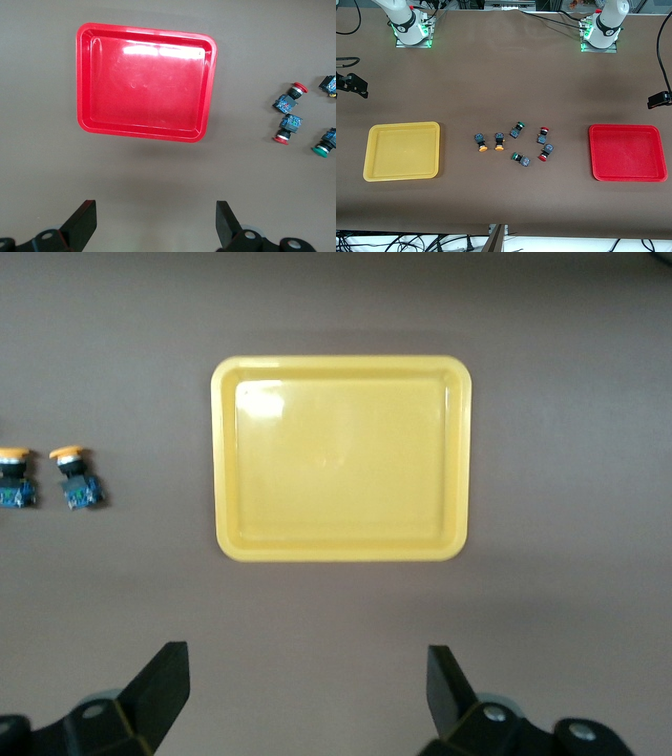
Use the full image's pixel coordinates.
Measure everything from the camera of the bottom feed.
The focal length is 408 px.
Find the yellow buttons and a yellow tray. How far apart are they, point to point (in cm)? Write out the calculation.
Yellow buttons: pixel (77, 477), depth ≈ 53.2 cm
Yellow tray: pixel (341, 368), depth ≈ 52.5 cm
Difference across the image ≈ 37.6 cm
Depth difference = 53.2 − 52.5 = 0.7 cm
Total distance = √(difference across the image² + depth difference²) = √(37.6² + 0.7²) = 37.6 cm
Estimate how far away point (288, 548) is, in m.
0.553
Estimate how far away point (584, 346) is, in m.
0.538
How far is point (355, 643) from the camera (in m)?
0.584
